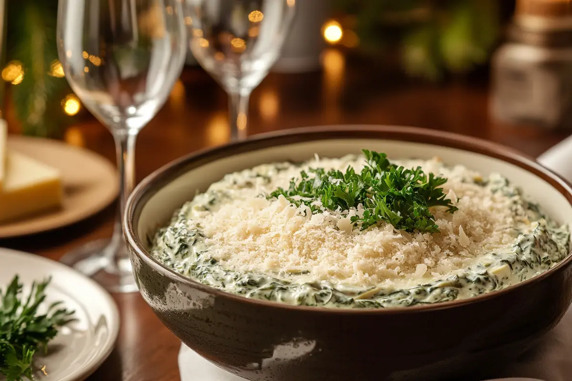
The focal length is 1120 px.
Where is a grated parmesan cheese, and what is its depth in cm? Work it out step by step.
Location: (335, 235)
Edges: (189, 217), (516, 233)
Size in pixels = sqrt((516 - 189)^2 + (233 - 217)^2) = 327 px
Physical size: about 14.5 cm
Distance from the camera = focal length * physical size / size in pixels = 1120 * 14.5 / 327 = 49.7 cm
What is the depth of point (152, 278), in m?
0.473
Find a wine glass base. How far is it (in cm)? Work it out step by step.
Location: (103, 265)
Edges: (72, 250), (137, 285)
Size in pixels = sqrt((137 - 72)^2 + (285 - 250)^2) = 74 px
Physical size: about 4.2 cm
Distance from the camera = focal length * physical size / size in pixels = 1120 * 4.2 / 74 = 63.6 cm
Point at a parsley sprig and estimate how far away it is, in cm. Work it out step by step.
Location: (374, 192)
Edges: (274, 191), (456, 208)
Size in pixels = sqrt((456 - 274)^2 + (208 - 191)^2) = 183 px
Physical size: about 8.3 cm
Distance from the camera = focal length * physical size / size in pixels = 1120 * 8.3 / 183 = 50.8 cm
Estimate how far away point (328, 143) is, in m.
0.600
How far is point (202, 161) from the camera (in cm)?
57.1
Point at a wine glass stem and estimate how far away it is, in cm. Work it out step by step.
Location: (124, 194)
Edges: (117, 269), (127, 131)
Size in pixels = sqrt((127 - 117)^2 + (269 - 131)^2) = 138 px
Physical size: about 7.9 cm
Distance from the camera = focal length * physical size / size in pixels = 1120 * 7.9 / 138 = 64.1 cm
